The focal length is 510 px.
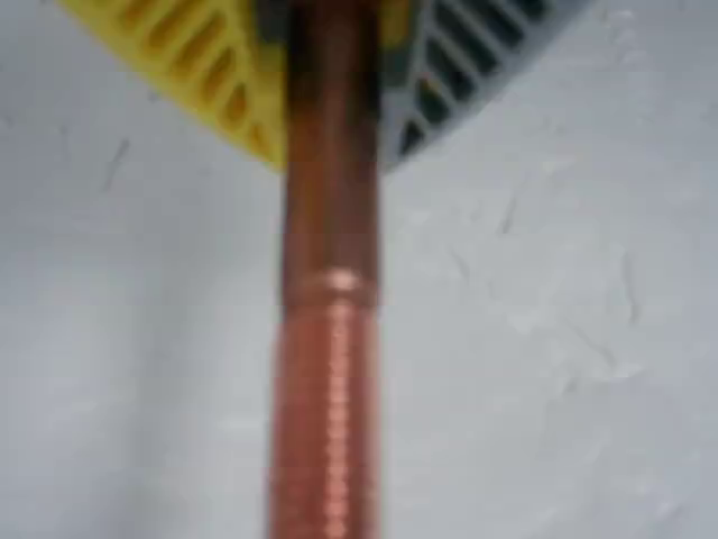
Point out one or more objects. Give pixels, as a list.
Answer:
- copper bolt (328, 372)

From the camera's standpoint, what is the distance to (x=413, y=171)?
153mm
